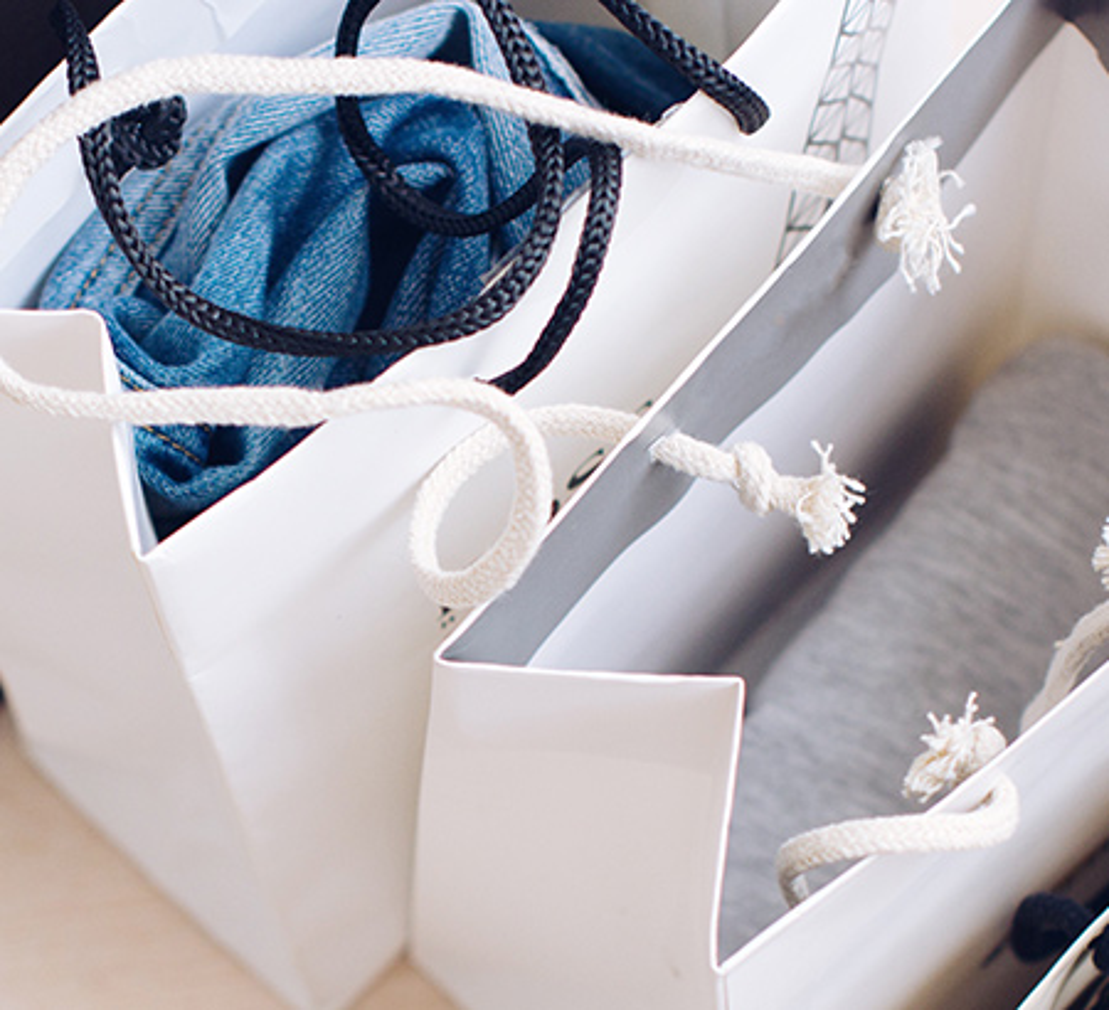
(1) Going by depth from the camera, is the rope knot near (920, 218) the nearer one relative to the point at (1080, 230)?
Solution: Yep
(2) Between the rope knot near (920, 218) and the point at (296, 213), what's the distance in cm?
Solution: 14.5
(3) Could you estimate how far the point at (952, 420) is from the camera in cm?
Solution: 60.6
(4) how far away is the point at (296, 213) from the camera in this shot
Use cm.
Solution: 49.4
